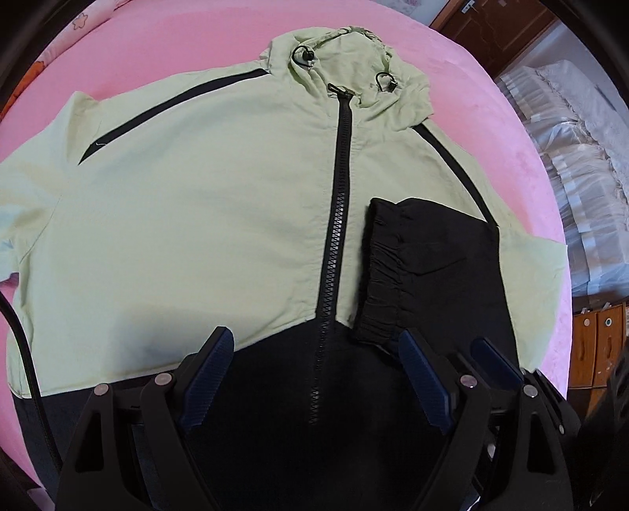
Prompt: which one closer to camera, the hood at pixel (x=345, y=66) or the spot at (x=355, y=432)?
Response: The spot at (x=355, y=432).

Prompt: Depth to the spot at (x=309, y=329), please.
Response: 15.0 cm.

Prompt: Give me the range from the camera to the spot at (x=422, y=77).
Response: 25.8 cm.

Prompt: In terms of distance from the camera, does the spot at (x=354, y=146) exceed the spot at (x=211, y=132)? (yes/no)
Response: Yes.

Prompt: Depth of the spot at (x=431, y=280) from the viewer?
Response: 17.8 cm.

